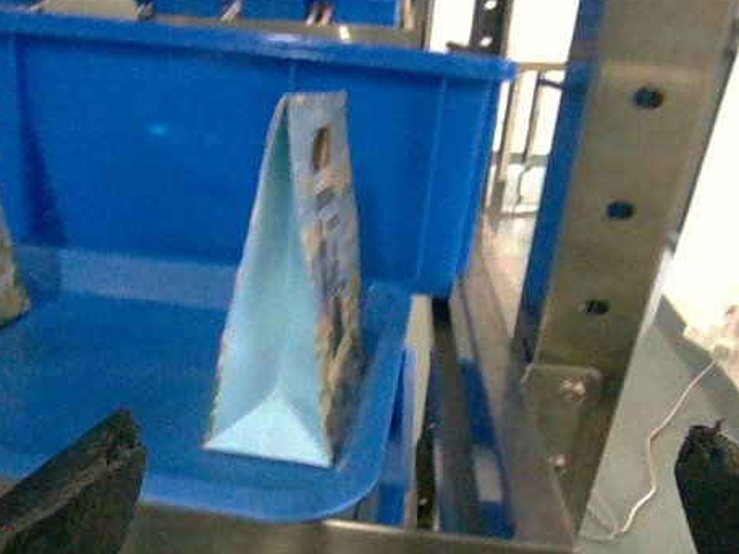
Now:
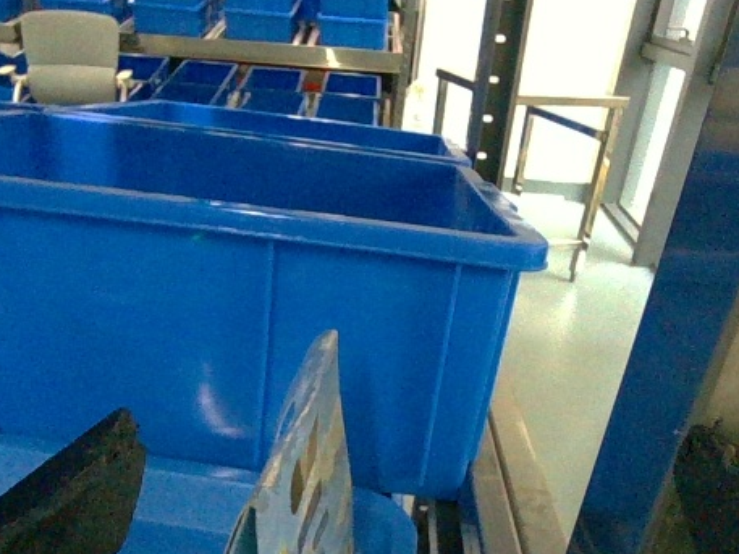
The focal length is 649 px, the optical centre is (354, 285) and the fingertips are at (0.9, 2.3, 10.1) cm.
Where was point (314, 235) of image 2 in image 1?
[327, 55]
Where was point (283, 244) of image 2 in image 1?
[303, 66]
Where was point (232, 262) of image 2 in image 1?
[261, 83]
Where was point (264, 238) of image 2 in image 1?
[287, 59]
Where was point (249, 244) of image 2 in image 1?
[275, 68]
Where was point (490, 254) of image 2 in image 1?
[470, 67]
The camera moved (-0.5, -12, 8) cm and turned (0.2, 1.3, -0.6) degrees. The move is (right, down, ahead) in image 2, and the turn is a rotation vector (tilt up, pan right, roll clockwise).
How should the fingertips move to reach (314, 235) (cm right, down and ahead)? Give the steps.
Same point in image 1: (327, 55)
Lens distortion: small
With the camera's turn undone = (327, 55) rotated by (-0.2, -1.3, 0.6) degrees = (315, 57)
Shift in y = 57 - 235 = -178 px
Pixels from centre = 57 - 285 = -228 px
Depth = (focal length × move down - pixels from centre × move ahead) / shift = (649 × (-12) - (-228) × 8) / (-178) = (-7788 - (-1824)) / (-178) = -5964 / (-178) = 33.5 cm
Right of the camera = (x - centre x) × depth / focal length = (314 - 354) × 33.5 / 649 = -2.1 cm
Down from the camera = (y - centre y) × depth / focal length = (235 - 285) × 33.5 / 649 = -2.6 cm
Offset = (right, down, depth) - fingertips = (-2.1, -2.6, 33.5) - (0.9, 2.3, 10.1) = (-3.0, -4.9, 23.4) cm
Would the fingertips close on that exact spot? no
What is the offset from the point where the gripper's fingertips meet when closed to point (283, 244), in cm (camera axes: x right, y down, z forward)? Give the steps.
Same point in image 1: (303, 66)
Lens distortion: small
With the camera's turn undone = (303, 66) rotated by (-0.2, -1.3, 0.6) degrees = (291, 67)
Shift in y = 67 - 244 = -177 px
Pixels from centre = 67 - 285 = -218 px
Depth = (focal length × move down - pixels from centre × move ahead) / shift = (649 × (-12) - (-218) × 8) / (-177) = (-7788 - (-1744)) / (-177) = -6044 / (-177) = 34.1 cm
Right of the camera = (x - centre x) × depth / focal length = (283 - 354) × 34.1 / 649 = -3.7 cm
Down from the camera = (y - centre y) × depth / focal length = (244 - 285) × 34.1 / 649 = -2.2 cm
Offset = (right, down, depth) - fingertips = (-3.7, -2.2, 34.1) - (0.9, 2.3, 10.1) = (-4.6, -4.5, 24.0) cm
Would the fingertips close on that exact spot? no
